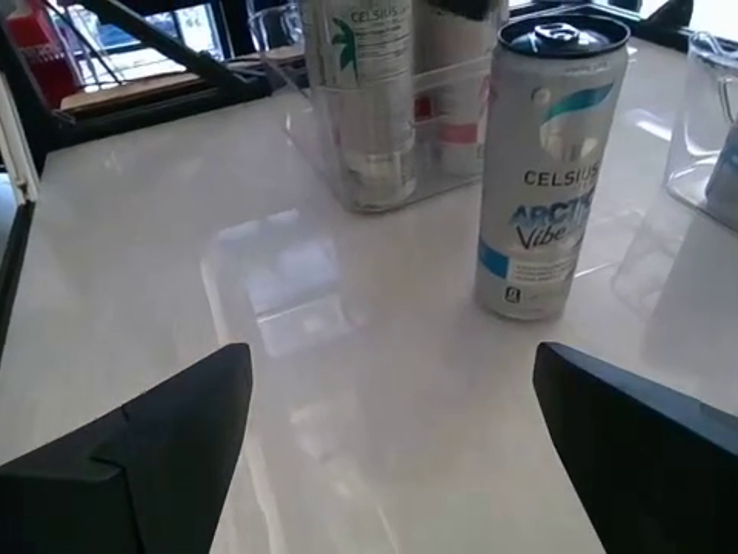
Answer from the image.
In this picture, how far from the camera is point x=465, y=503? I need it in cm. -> around 22.9 cm
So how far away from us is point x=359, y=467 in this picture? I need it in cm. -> around 24.5 cm
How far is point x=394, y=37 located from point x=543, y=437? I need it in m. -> around 0.251 m
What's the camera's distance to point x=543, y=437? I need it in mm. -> around 250 mm
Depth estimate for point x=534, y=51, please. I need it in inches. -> around 8.1 in
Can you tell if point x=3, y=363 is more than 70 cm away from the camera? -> no
